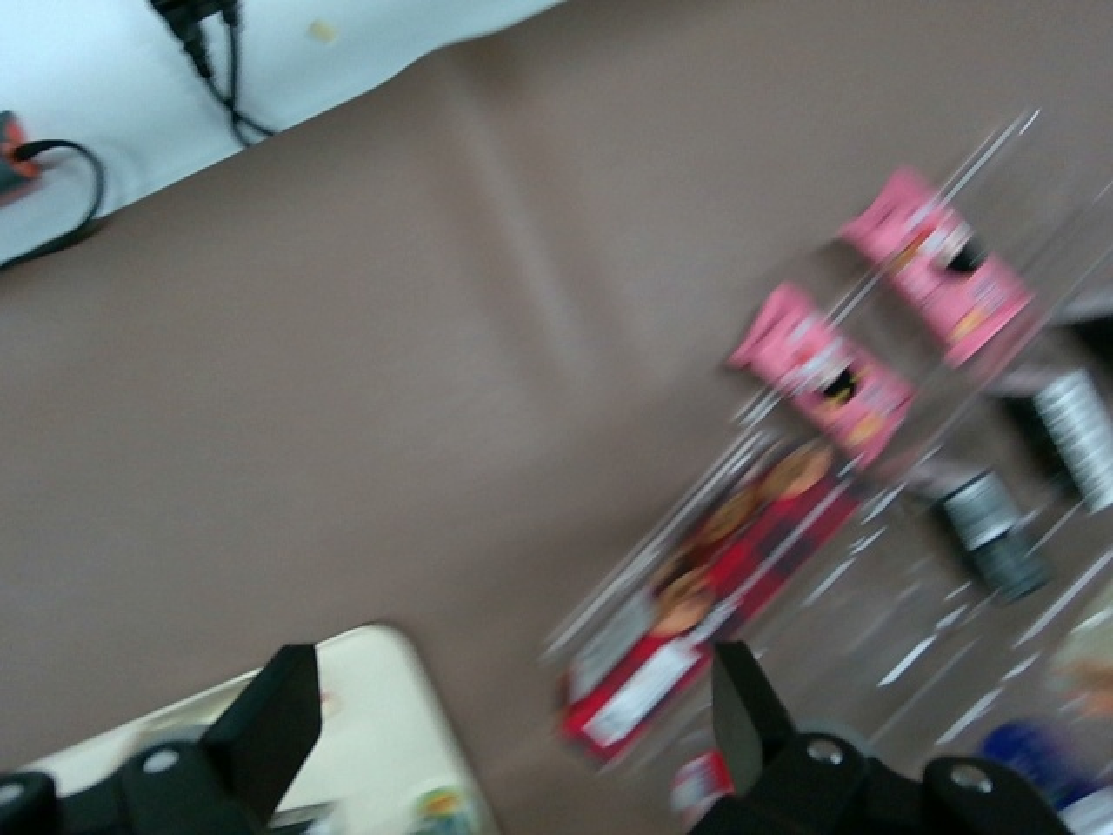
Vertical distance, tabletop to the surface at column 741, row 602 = 111mm
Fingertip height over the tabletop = 365mm
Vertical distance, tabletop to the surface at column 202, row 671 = 0mm
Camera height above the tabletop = 517mm
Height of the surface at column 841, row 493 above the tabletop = 111mm
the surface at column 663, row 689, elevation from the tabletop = 110mm
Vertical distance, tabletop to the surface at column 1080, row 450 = 144mm
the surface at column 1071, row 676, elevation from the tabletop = 160mm
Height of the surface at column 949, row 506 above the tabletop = 142mm
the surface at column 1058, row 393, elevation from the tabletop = 145mm
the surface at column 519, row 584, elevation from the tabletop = 0mm
